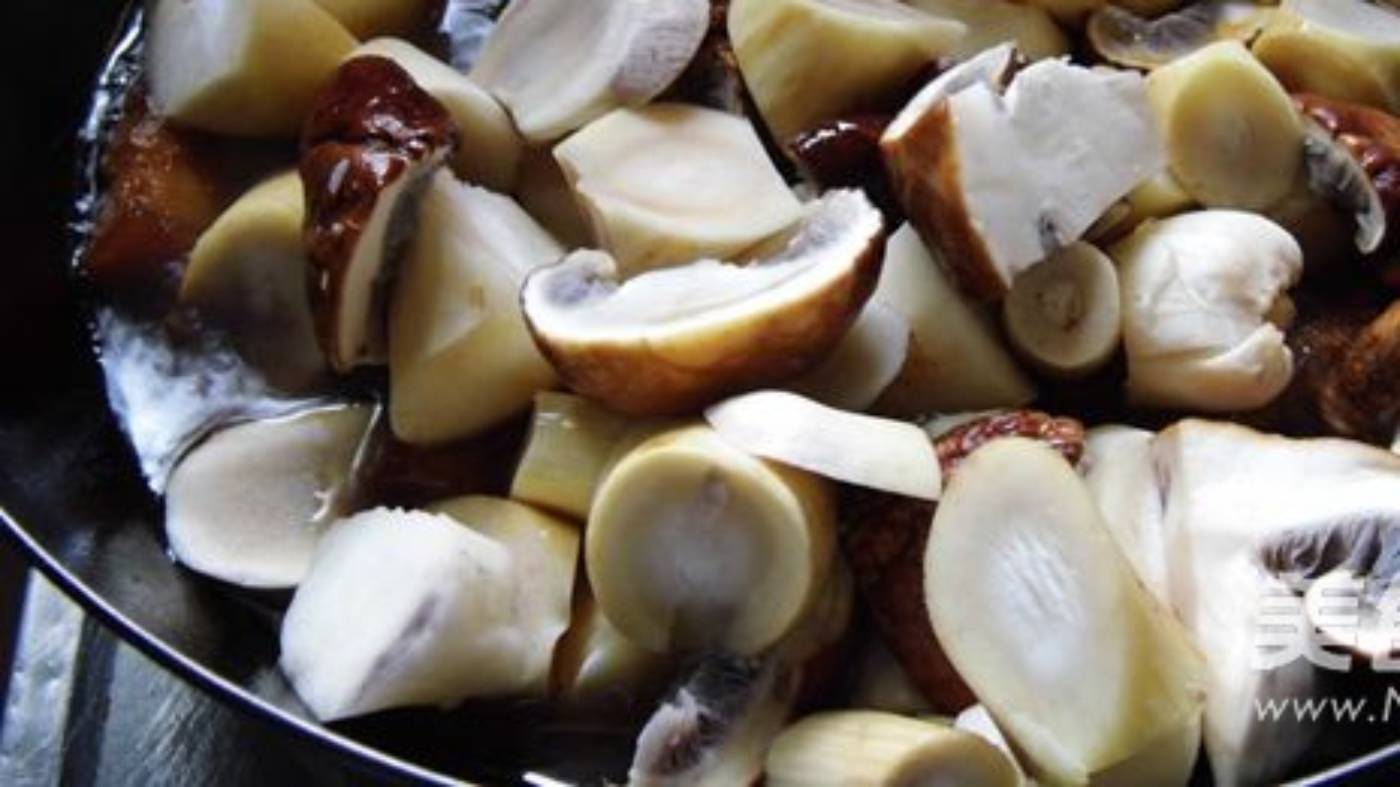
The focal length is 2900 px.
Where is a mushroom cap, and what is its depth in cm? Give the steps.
Location: (707, 315)
Endpoints: (544, 354), (879, 269)
Span in the image = √((879 − 544)² + (354 − 269)²) = 346 px
Physical span ≈ 4.8 cm
Distance = focal length × physical span ÷ span in the image = 2900 × 4.8 ÷ 346 = 40.2 cm
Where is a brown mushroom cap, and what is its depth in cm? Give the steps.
Location: (363, 194)
Endpoints: (336, 369), (384, 58)
Span in the image = √((384 − 336)² + (369 − 58)²) = 315 px
Physical span ≈ 4.6 cm
Distance = focal length × physical span ÷ span in the image = 2900 × 4.6 ÷ 315 = 42.3 cm
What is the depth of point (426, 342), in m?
0.426
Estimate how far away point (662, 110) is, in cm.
45.0
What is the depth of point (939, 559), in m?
0.389
